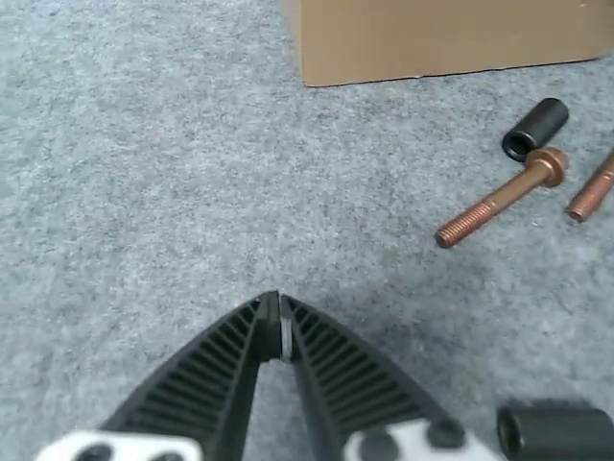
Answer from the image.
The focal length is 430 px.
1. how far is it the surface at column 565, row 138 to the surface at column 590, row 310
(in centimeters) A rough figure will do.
approx. 10 centimeters
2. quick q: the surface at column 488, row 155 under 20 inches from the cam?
yes
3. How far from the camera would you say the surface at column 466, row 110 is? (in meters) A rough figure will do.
approx. 0.24 meters
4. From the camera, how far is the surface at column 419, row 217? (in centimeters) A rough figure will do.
approx. 21 centimeters
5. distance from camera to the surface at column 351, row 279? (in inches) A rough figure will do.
approx. 7 inches
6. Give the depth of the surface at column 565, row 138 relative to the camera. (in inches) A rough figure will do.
approx. 9 inches
